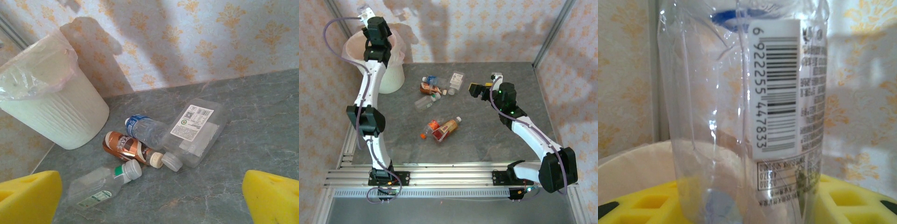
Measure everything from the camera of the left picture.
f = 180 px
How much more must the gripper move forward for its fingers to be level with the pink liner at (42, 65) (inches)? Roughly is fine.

14in from the fingertips.

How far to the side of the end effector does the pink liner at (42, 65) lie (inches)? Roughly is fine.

Should be 10in left.

